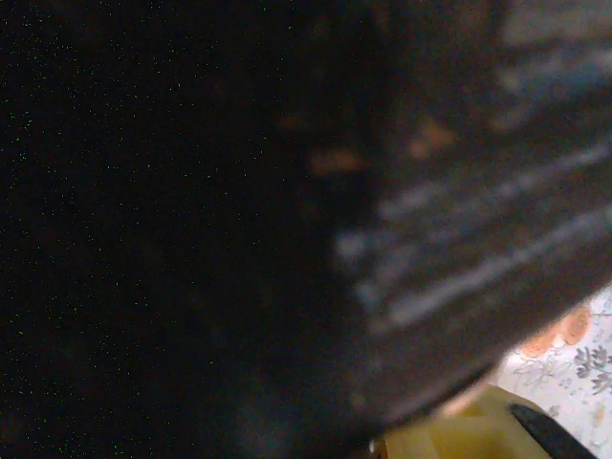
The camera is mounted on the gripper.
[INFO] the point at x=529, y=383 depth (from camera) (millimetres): 222
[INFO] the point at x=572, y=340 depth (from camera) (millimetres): 236
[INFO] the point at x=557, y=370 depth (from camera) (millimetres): 236
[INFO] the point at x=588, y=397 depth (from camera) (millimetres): 265
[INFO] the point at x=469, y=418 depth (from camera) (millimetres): 60
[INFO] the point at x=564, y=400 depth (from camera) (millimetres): 248
